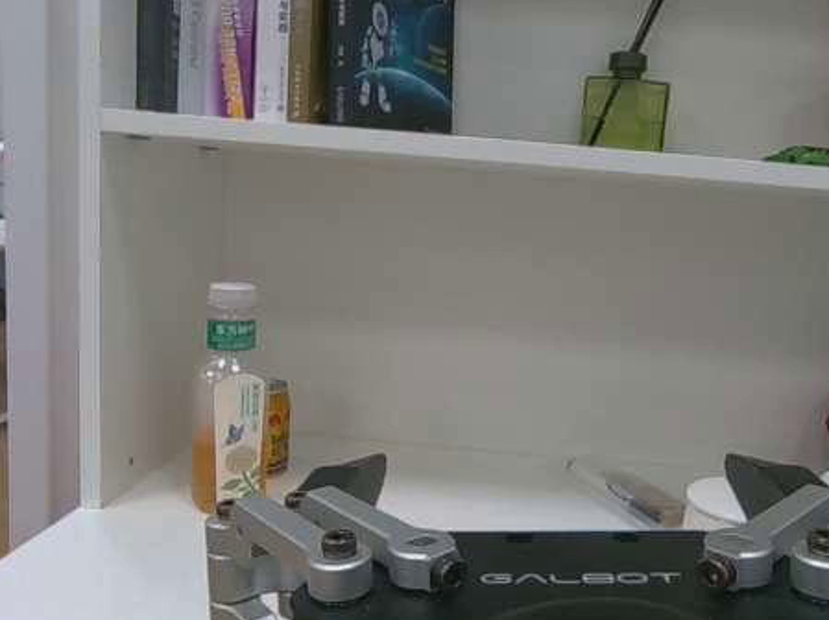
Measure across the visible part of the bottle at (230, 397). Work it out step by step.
True size ≈ 6.1 cm
Endpoints: (193, 396), (264, 398)
Size in the image = √((264 − 193)² + (398 − 396)²) = 71 px
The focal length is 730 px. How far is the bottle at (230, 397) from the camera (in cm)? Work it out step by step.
Distance = focal length × true size ÷ size in the image = 730 × 6.1 ÷ 71 = 62.7 cm
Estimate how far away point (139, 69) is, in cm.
63.1
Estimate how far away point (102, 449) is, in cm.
63.0
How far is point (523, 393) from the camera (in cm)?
85.1
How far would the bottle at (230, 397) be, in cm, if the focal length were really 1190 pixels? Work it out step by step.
Distance = focal length × true size ÷ size in the image = 1190 × 6.1 ÷ 71 = 102.2 cm
